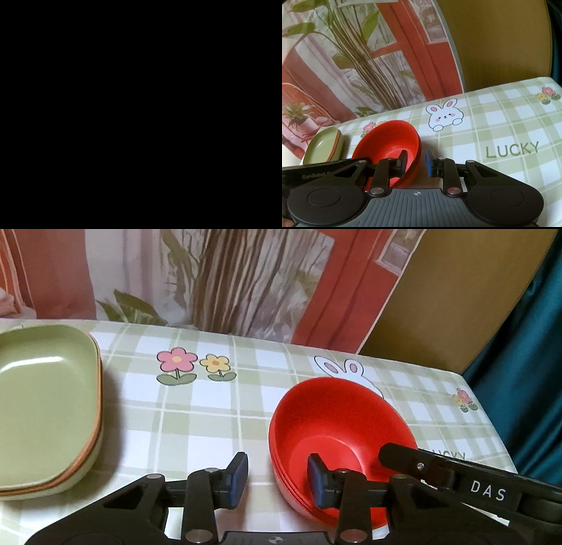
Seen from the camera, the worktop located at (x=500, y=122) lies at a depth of 19.4 centimetres.
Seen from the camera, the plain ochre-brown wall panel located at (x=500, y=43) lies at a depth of 24.5 centimetres.
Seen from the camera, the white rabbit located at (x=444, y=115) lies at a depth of 26.6 centimetres.
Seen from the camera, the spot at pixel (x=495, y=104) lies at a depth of 22.7 centimetres.
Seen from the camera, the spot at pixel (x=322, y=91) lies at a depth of 38.3 centimetres.
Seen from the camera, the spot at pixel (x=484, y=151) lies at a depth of 17.3 centimetres.
